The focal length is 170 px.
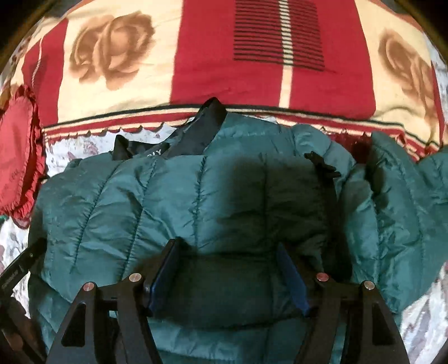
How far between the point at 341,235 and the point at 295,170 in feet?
0.191

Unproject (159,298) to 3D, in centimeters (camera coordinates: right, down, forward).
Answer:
(-3.2, 4.8, 6.9)

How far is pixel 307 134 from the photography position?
0.531 ft

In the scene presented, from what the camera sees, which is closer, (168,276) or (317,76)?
(168,276)

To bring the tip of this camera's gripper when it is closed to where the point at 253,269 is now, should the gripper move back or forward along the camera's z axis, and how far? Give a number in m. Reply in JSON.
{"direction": "back", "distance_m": 0.033}

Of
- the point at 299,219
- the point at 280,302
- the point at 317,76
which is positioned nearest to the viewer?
the point at 280,302

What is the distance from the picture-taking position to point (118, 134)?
0.217 metres

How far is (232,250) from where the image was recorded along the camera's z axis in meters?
0.101

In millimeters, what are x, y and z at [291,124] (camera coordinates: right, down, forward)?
(83, -92, 190)

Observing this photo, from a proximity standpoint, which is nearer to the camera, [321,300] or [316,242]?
[321,300]

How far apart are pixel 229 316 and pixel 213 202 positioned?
0.237 ft

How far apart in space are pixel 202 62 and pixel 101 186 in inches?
7.15

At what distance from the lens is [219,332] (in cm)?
7.3

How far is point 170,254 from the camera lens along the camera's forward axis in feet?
0.303

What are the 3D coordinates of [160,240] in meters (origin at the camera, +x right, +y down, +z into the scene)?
(-0.044, 0.028, 0.110)

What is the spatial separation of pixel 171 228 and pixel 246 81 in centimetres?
18.1

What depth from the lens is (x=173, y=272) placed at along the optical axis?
94mm

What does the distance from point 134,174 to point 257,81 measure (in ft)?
0.557

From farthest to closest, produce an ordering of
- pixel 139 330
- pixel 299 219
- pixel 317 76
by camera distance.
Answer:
pixel 317 76 > pixel 299 219 > pixel 139 330

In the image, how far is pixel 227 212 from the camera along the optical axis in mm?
110

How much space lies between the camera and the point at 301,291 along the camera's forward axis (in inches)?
2.62

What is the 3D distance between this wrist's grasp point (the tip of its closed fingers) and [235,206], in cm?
3.6

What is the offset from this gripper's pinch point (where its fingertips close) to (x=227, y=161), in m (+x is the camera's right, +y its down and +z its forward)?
(0.000, -0.066, 0.003)

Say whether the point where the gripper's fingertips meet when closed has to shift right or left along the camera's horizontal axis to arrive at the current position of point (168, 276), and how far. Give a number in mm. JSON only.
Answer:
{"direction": "left", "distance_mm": 33}

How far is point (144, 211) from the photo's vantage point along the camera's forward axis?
0.396ft

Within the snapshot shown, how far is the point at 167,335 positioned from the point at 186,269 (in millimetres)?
45

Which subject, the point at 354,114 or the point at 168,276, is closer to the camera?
the point at 168,276
